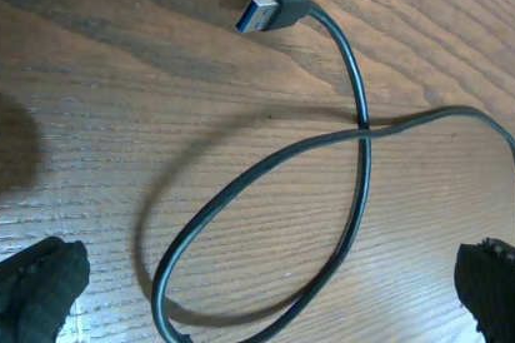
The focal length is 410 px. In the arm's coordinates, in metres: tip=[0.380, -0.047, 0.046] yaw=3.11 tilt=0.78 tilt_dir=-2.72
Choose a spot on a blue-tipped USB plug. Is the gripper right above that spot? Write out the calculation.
Blue-tipped USB plug: pixel (275, 10)
Where the gripper would land: (158, 199)
Offset right in the image ≈ 0.037 m
Offset up in the image ≈ 0.063 m
Image right, in the arm's axes = (cos(yaw), sin(yaw)) = (cos(3.11), sin(3.11)) = (-1.000, 0.032)
Image up, in the arm's axes = (-sin(yaw), cos(yaw)) = (-0.032, -1.000)
Move = offset right * image right + offset up * image up = 0.037 * (-1.000, 0.032) + 0.063 * (-0.032, -1.000) = (-0.039, -0.062) m
Target = tip + move = (0.380, -0.047) + (-0.039, -0.062) = (0.341, -0.109) m
Length of the move = sqrt((-0.039)^2 + (-0.062)^2) = 0.073 m
Lined up (within 0.02 m)? 0.073 >= 0.02, so no
